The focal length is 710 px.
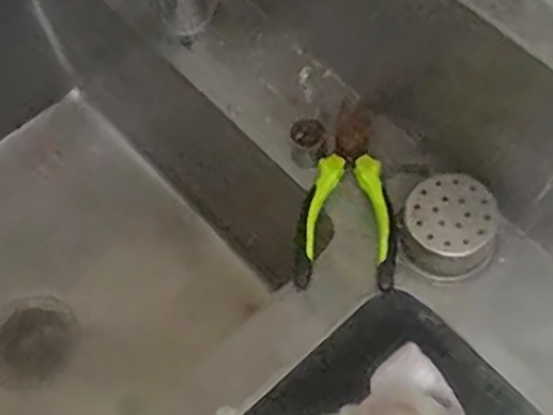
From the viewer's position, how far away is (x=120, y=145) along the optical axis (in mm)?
975

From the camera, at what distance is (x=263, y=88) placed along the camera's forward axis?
0.581 metres

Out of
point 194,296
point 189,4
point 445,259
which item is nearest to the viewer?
point 445,259

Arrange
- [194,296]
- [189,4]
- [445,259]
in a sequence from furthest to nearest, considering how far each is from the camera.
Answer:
[194,296]
[189,4]
[445,259]

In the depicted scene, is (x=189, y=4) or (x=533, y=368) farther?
(x=189, y=4)

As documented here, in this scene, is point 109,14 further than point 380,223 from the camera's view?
Yes

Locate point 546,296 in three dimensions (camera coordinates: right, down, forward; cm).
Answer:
(19.4, 6.4, 50.4)

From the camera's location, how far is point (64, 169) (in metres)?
0.975

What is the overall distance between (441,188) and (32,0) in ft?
1.814

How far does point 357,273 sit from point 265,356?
0.293 feet

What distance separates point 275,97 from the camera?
0.582 metres

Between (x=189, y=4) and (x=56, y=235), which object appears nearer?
(x=189, y=4)

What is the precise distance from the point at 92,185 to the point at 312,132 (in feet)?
1.652

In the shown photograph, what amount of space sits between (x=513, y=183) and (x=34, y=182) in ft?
2.233

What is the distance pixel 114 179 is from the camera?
3.186ft

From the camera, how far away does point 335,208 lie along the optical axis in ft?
1.817

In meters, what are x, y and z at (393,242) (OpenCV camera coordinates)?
(0.085, 0.026, 0.517)

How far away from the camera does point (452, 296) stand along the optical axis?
514 millimetres

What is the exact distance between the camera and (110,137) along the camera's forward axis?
0.977 meters

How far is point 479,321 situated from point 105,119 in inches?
25.04

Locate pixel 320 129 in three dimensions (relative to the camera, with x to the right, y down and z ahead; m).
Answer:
(0.034, -0.058, 0.546)

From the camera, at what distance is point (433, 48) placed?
0.536 m

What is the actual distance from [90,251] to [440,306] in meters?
0.568
